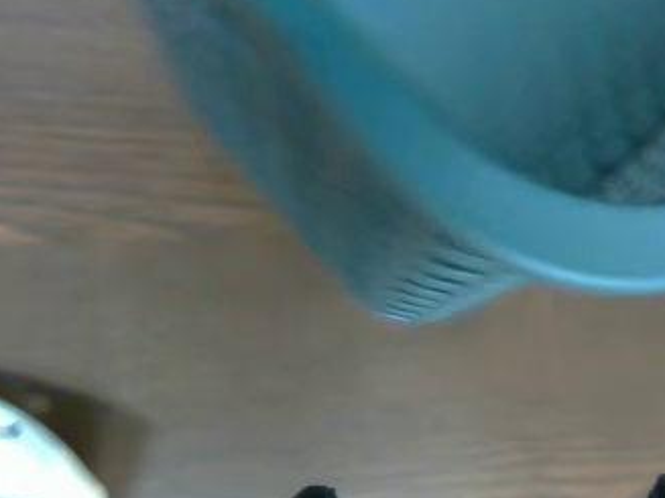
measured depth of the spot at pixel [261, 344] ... 15.4 inches
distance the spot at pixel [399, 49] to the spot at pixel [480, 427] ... 9.6 inches
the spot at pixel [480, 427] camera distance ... 15.1 inches
